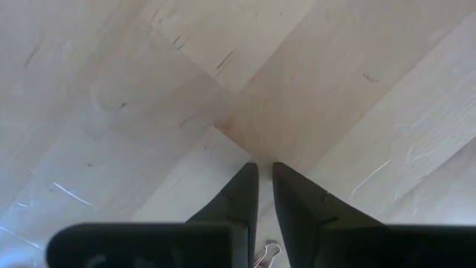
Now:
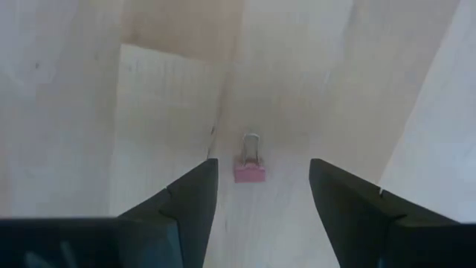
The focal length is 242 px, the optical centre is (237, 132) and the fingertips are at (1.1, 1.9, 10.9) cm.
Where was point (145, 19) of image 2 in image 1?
[245, 117]
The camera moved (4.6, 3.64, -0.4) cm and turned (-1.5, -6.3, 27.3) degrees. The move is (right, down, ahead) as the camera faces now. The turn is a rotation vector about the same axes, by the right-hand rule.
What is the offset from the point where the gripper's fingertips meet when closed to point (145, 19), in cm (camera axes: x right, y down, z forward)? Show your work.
Match in image 1: (245, 117)
Lens distortion: small
Corrected for the turn = (245, 117) rotated by (1.5, 6.3, -27.3) degrees = (261, 102)
Shift in x = 261 - 145 = 116 px
Pixels from centre = 261 - 237 = 24 px
Depth = (focal length * move right - pixels from centre * move ahead) / shift = (242 * 4.6 - 24 * (-0.4)) / 116 = (1113.2 - (-9.6)) / 116 = 1122.8 / 116 = 9.7 cm
Right of the camera = (x - centre x) * depth / focal length = (145 - 237) * 9.7 / 242 = -3.7 cm
Down from the camera = (y - centre y) * depth / focal length = (19 - 132) * 9.7 / 242 = -4.5 cm
From the fingertips = (right, down, depth) - fingertips = (-3.7, -4.5, 9.7) - (1.1, 1.9, 10.9) = (-4.8, -6.4, -1.2) cm
Is that point where the fingertips would close? no
